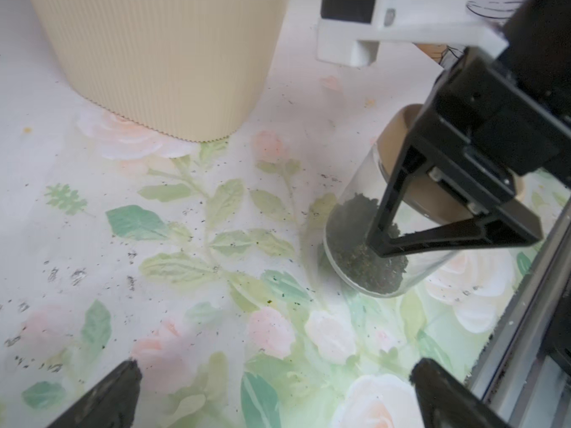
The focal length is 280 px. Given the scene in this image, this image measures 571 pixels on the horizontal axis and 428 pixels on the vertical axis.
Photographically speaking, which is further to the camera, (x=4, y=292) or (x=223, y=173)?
(x=223, y=173)

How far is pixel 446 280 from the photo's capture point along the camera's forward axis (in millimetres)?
284

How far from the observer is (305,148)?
0.33 m

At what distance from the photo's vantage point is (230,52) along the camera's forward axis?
0.23m

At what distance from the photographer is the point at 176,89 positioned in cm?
24.1

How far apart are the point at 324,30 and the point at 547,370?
333mm

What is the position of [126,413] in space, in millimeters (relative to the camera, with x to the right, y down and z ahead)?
(-49, 57, 85)

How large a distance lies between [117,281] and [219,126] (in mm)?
163

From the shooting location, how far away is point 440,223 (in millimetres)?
154

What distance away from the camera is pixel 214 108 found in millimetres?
265

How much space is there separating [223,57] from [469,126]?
0.19 metres

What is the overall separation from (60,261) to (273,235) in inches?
6.36

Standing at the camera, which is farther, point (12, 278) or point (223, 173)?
point (223, 173)

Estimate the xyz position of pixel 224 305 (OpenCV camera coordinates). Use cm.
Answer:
(-4.6, 6.5, 21.3)

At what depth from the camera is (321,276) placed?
0.25 meters

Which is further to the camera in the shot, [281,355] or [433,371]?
[281,355]

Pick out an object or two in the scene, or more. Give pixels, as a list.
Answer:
- lid [398,139]

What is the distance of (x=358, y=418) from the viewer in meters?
0.20
